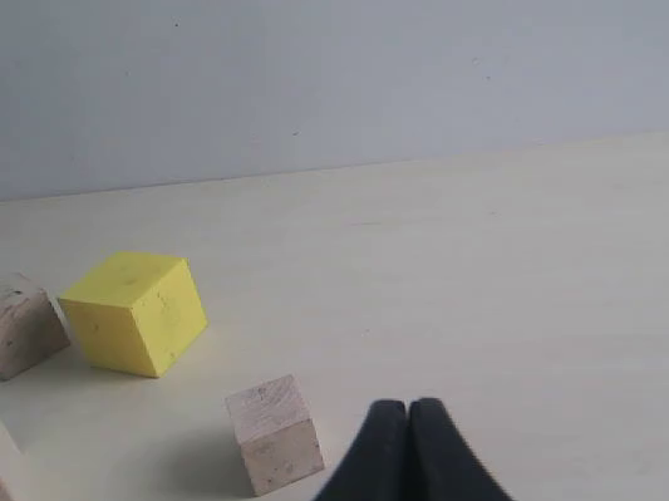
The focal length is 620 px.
Query: Is the knotted cube located at 25,325 sitting left or right of the fingertips? Tell me briefly.
Result: Left, that's it.
Query: How far does the arm still need to advance before the fingertips are even with the knotted cube located at 25,325, in centimetres? Tell me briefly.
Result: 29.9 cm or so.
Query: Estimate the straight-line distance from the gripper tips to the yellow cube located at 133,312. (Unit: centimetres) Answer in a sentence.
Result: The yellow cube located at 133,312 is 32.1 cm away.
Query: If the gripper moves 30 cm in the direction it points, is it still short of the small plain cube located at 274,436, or not?
Result: No
Query: My fingers vs the small plain cube located at 274,436: how far apart, left to right, in centimetres? Tell me briefly.
Result: Roughly 6.3 cm to the left.
